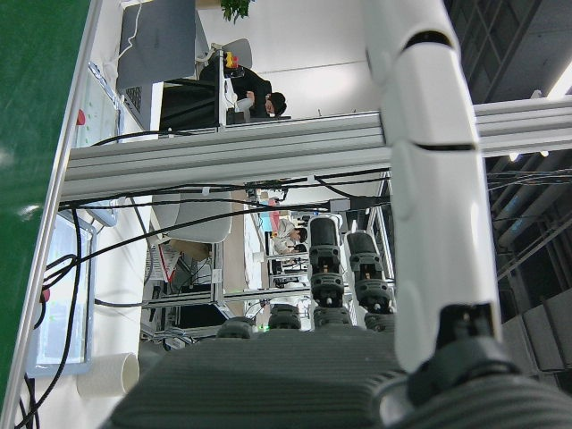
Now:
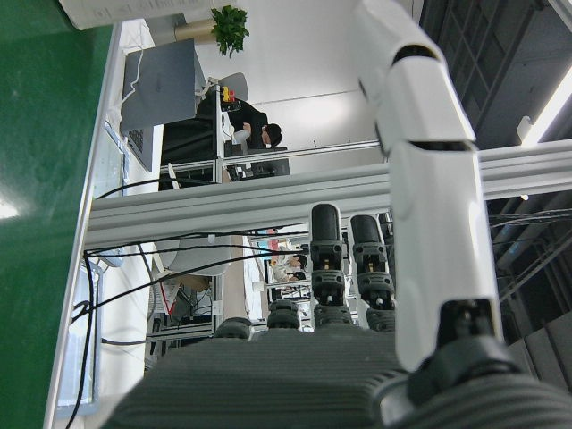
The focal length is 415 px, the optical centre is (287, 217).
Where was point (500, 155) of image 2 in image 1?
[516, 108]
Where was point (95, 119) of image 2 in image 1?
[76, 53]
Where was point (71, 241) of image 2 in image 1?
[45, 181]
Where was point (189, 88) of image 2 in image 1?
[189, 46]
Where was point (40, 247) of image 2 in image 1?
[7, 181]
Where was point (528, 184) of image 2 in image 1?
[546, 140]
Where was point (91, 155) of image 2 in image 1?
[71, 92]
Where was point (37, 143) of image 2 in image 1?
[3, 66]
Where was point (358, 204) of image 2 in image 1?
[362, 157]
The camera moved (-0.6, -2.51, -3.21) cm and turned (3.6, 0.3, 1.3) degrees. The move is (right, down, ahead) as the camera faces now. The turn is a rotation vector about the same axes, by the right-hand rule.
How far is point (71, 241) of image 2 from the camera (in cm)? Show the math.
In image 1: (45, 181)
Lens distortion: small
Without the rotation = (45, 181) rotated by (-3.6, -0.3, -1.3) degrees = (42, 213)
Shift in x = 42 − 71 = -29 px
Pixels from centre = 42 − 287 = -245 px
Depth = (focal length × move right − pixels from centre × move ahead) ÷ shift = (415 × (-0.6) − (-245) × (-3.21)) ÷ (-29) = (-249 − 786.45) ÷ (-29) = -1035.45 ÷ (-29) = 35.7 cm
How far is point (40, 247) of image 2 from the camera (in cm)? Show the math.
In image 1: (7, 181)
Lens distortion: small
Without the rotation = (7, 181) rotated by (-3.6, -0.3, -1.3) degrees = (4, 213)
Shift in x = 4 − 40 = -36 px
Pixels from centre = 4 − 287 = -283 px
Depth = (focal length × move right − pixels from centre × move ahead) ÷ shift = (415 × (-0.6) − (-283) × (-3.21)) ÷ (-36) = (-249 − 908.43) ÷ (-36) = -1157.43 ÷ (-36) = 32.2 cm
